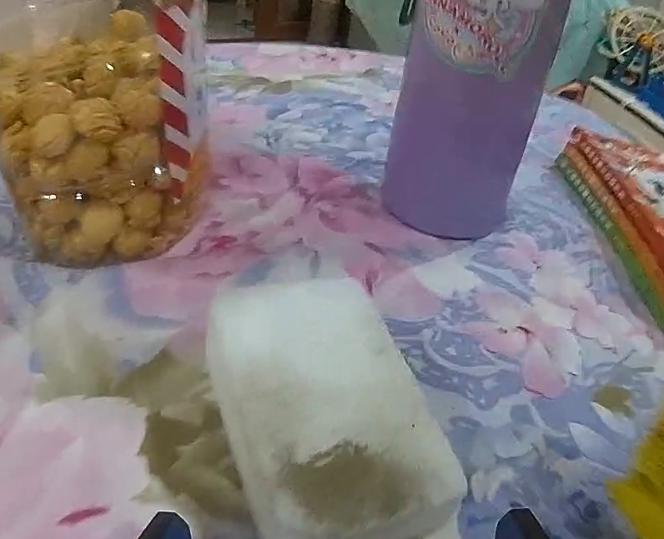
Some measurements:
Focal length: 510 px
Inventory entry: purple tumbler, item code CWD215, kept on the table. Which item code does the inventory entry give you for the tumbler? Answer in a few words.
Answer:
CWD215
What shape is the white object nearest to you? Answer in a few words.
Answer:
A rectangular block with rounded corners
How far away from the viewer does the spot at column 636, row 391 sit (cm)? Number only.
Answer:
17.7
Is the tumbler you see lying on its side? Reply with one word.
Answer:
No
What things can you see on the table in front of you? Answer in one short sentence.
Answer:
I see a clear jar of round snacks, a purple tumbler, a white block with a brownish patch, a stack of books and something yellow at the edge.
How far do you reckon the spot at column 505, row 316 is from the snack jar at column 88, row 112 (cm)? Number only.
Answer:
17.4
